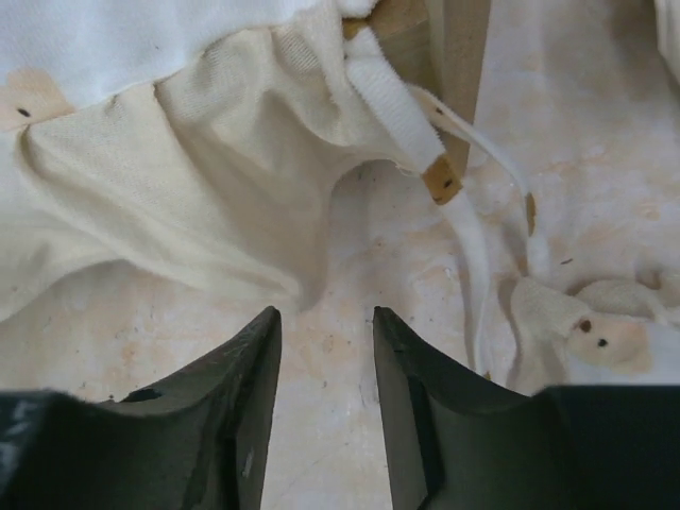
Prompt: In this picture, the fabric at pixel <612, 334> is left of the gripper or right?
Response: It's right for the fabric at pixel <612, 334>.

